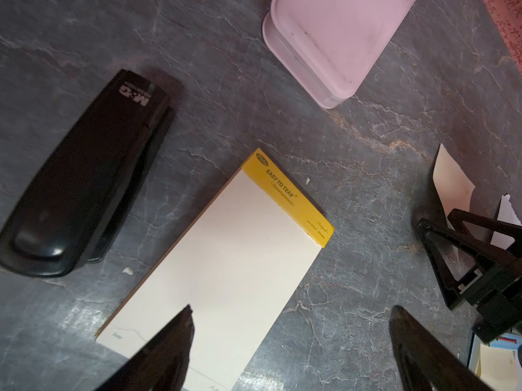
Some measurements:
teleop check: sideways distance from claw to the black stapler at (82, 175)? left by 3.8 in
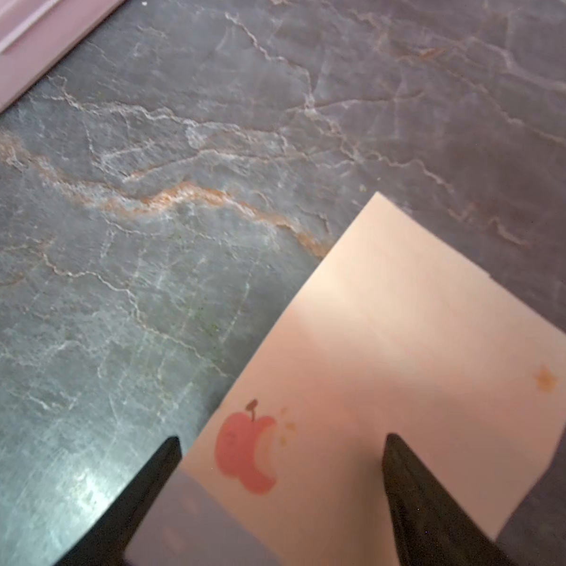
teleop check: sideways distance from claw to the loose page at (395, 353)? right by 1.5 in
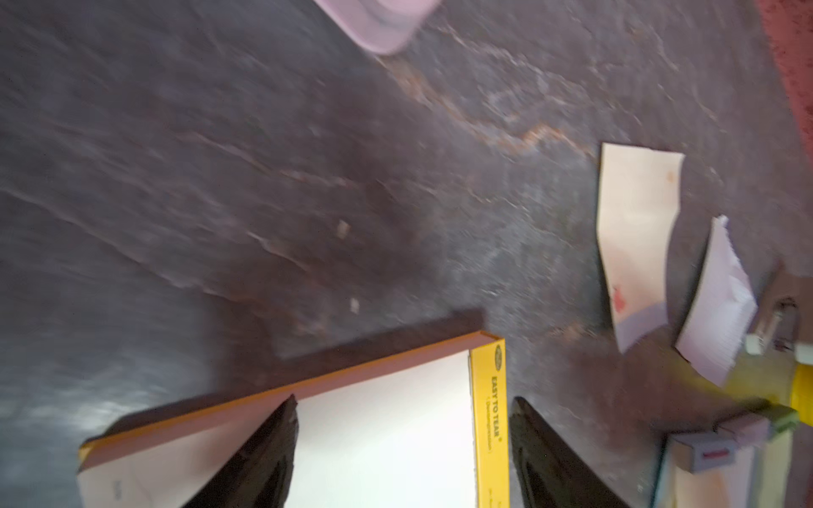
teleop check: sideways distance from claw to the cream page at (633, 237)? right by 6.3 in
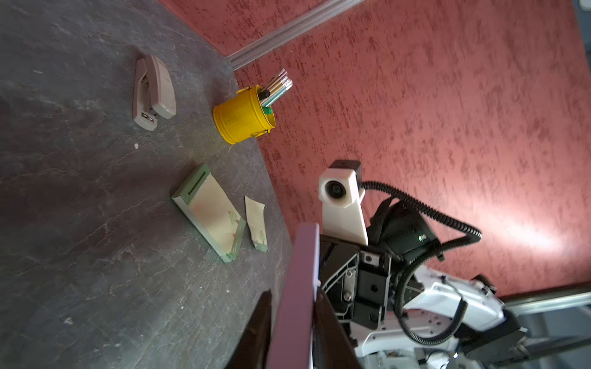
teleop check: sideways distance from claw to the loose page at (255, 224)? left by 3.6 in
